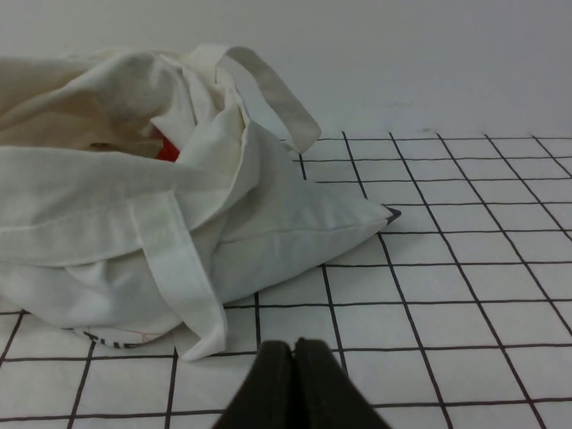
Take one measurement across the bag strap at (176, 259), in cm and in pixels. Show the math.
Physical size: about 9.5 cm
Endpoints: (153, 194), (210, 354)
Apparent size = sqrt((210 - 153)^2 + (354 - 194)^2) = 170 px
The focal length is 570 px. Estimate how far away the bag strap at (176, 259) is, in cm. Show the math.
Depth = focal length * physical size / apparent size = 570 * 9.5 / 170 = 31.9 cm
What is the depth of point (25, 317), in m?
0.346
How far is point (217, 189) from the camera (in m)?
0.307
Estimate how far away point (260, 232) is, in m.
0.341
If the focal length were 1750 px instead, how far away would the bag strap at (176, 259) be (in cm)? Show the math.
Depth = focal length * physical size / apparent size = 1750 * 9.5 / 170 = 97.8 cm
